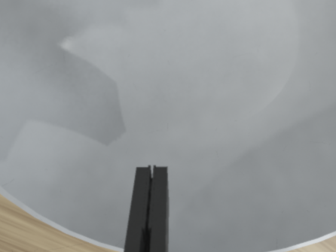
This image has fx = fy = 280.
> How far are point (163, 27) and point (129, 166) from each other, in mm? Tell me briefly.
Straight-line distance, point (163, 27) to point (129, 166): 66mm.
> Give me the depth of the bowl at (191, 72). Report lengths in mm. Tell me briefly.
The camera is separated from the bowl at (191, 72) by 118mm.
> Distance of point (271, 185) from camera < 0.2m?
Yep.
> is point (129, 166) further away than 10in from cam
Nope.
